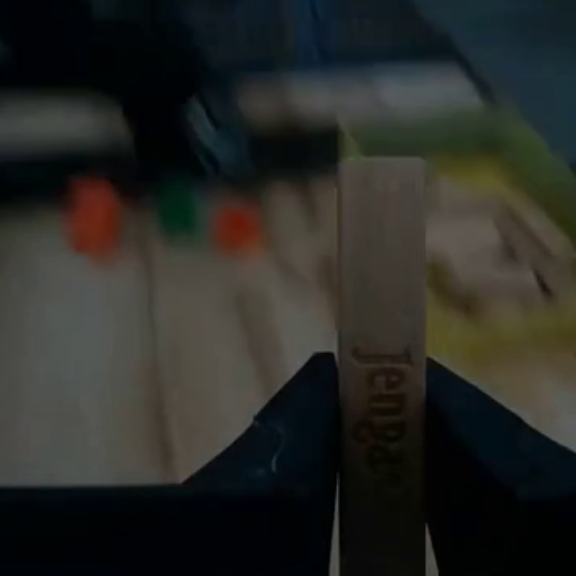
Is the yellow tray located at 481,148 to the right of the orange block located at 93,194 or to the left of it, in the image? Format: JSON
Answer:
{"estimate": "right"}
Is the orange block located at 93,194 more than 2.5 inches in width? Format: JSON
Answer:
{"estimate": false}
